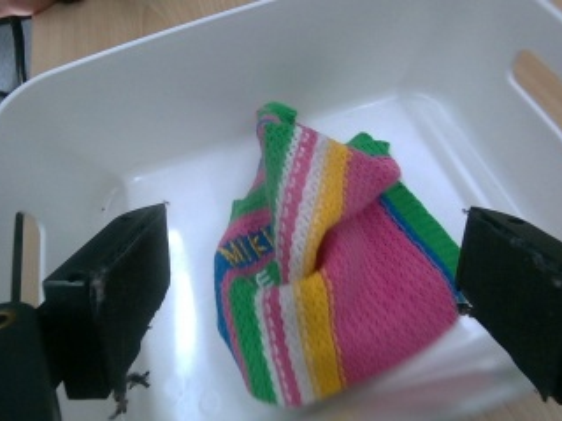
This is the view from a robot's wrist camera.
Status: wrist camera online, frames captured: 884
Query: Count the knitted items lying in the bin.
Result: There is one knitted item in the bin.
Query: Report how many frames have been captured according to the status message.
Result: 884 frames
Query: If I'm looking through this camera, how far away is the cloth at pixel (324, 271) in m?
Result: approximately 0.178 m
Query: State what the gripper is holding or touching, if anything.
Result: The gripper is open and doesn't appear to be holding anything.
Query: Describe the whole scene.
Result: A crumpled, colourful knitted item with pink, green, white, yellow and blue areas lies in a white plastic bin. The bin sits on a wooden surface, and two dark gripper fingers reach in from the left and right sides.
